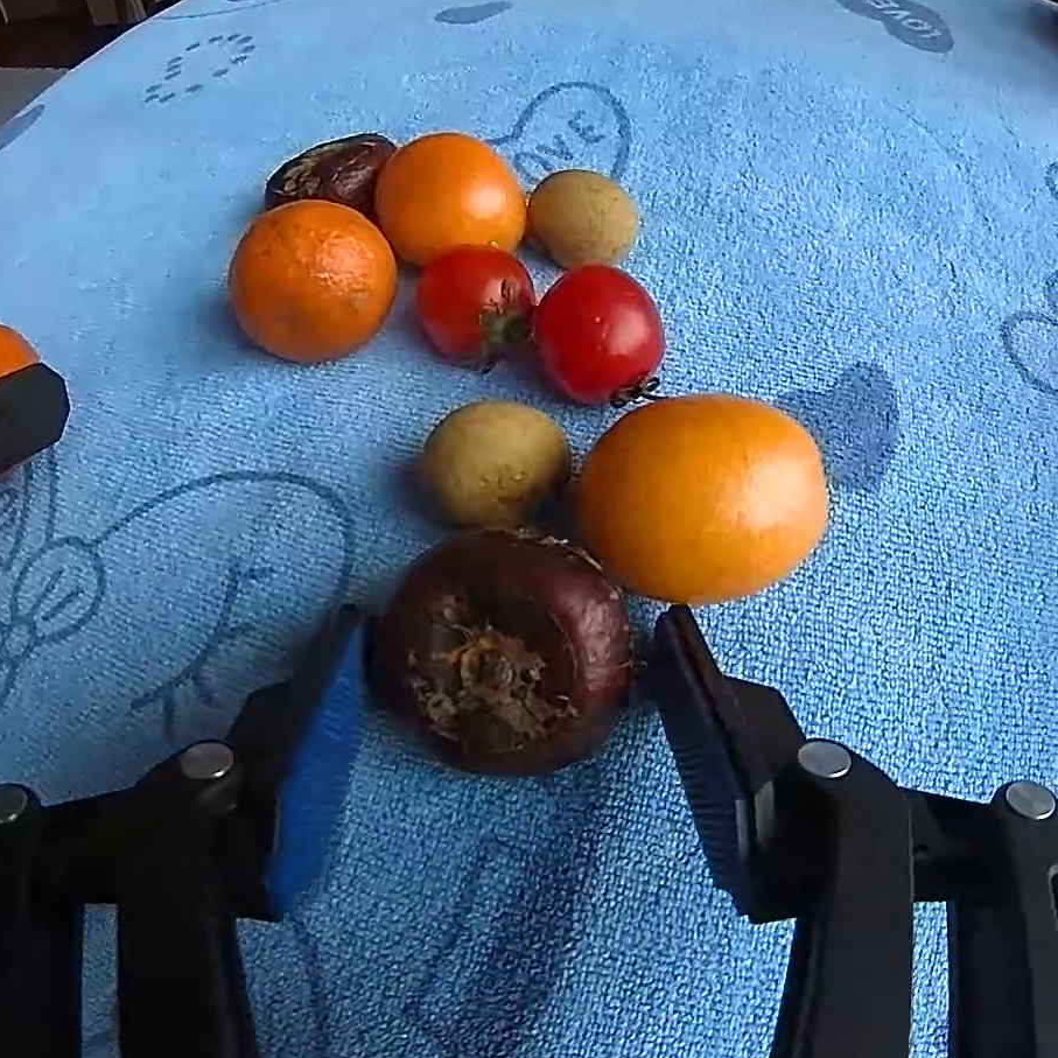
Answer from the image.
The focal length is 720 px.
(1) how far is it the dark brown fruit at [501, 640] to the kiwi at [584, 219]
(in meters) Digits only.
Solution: 0.109
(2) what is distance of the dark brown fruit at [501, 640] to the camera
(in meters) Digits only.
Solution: 0.103
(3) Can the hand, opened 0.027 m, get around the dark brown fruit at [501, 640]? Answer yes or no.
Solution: No
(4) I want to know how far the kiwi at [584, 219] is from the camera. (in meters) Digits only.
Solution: 0.170
